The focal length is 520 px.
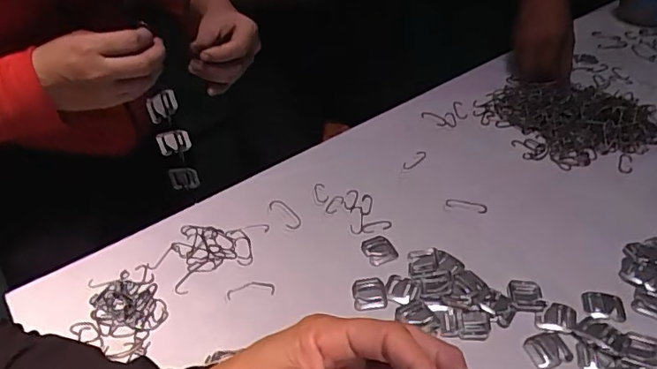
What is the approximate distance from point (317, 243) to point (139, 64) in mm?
251

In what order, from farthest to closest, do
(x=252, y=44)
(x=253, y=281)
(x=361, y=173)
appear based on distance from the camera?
(x=361, y=173), (x=252, y=44), (x=253, y=281)

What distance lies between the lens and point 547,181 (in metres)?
0.610

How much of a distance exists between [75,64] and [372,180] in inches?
13.40

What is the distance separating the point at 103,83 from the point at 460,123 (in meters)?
0.470

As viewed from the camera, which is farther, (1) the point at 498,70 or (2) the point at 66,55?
(1) the point at 498,70

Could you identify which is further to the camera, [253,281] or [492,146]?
[492,146]

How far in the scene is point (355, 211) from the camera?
0.585 metres

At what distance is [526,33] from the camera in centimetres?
77.9

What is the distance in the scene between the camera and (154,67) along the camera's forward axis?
482mm

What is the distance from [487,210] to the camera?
57.6 cm

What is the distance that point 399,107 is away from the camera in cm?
74.3

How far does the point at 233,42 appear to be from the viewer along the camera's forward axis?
521mm

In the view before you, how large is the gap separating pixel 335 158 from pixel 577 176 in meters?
0.294

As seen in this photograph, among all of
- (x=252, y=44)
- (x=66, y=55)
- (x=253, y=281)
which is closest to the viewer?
(x=66, y=55)

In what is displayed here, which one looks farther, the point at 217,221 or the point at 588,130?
the point at 588,130

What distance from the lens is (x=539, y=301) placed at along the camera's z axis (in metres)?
0.481

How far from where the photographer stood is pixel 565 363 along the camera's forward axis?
43.9 cm

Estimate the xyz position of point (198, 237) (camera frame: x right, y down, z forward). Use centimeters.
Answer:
(-14.1, 5.7, 55.7)

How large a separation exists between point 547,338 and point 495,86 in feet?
1.440

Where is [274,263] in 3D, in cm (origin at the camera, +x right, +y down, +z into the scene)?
(-5.5, 8.1, 52.7)

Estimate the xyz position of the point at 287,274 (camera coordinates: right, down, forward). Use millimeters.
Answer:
(-41, 91, 516)

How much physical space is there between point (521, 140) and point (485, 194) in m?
0.137
